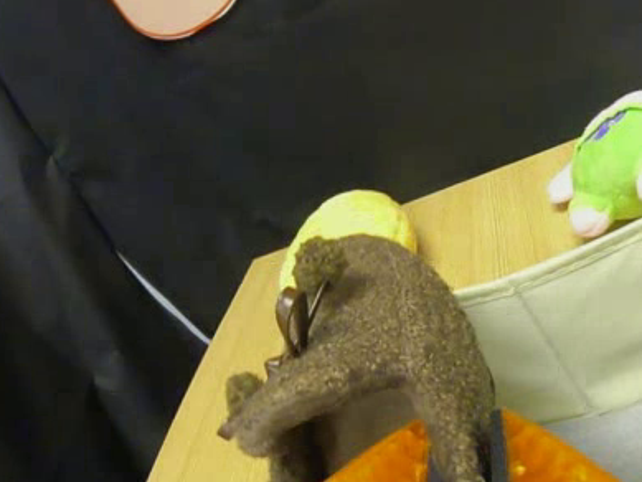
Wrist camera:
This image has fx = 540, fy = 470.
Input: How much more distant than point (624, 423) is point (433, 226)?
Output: 37.3 cm
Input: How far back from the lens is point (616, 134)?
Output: 39.8 cm
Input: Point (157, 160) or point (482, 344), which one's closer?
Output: point (482, 344)
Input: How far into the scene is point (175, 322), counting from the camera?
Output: 118.4 cm
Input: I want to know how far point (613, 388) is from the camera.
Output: 30.5 cm
